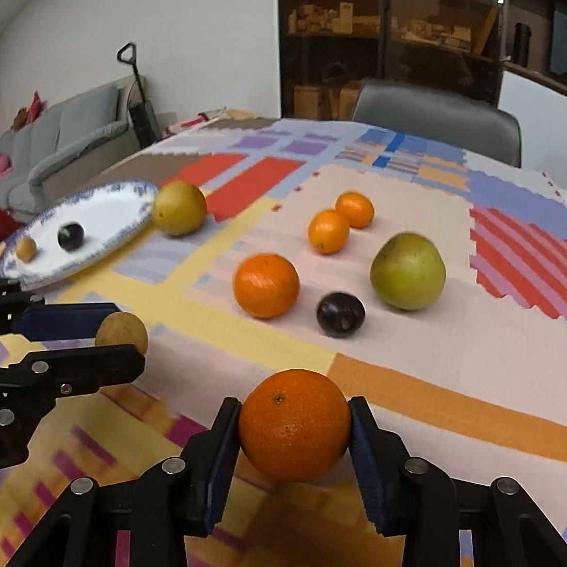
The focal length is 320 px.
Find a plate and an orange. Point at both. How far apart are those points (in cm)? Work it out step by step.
Plate: at (112, 212), depth: about 30.7 cm
Orange: at (293, 427), depth: about 9.2 cm
Difference in the image plane: about 25.9 cm
Depth difference = 30.7 - 9.2 = 21.5 cm
Distance = sqrt(difference in the image plane^2 + depth difference^2) = sqrt(25.9^2 + 21.5^2) = 33.7 cm
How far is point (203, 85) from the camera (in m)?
1.41
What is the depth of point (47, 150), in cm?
182.3
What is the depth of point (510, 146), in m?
0.46
